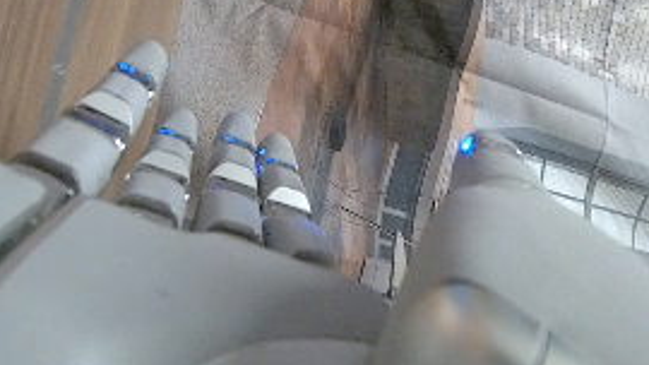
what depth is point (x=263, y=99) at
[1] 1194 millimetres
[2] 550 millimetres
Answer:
[2]
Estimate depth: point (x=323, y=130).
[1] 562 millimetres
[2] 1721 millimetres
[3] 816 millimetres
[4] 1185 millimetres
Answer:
[1]
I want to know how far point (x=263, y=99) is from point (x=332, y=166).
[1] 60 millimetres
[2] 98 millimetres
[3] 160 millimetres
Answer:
[2]
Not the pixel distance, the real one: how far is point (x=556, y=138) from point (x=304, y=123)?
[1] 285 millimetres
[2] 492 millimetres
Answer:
[1]
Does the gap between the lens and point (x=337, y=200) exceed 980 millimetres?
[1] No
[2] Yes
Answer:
[1]
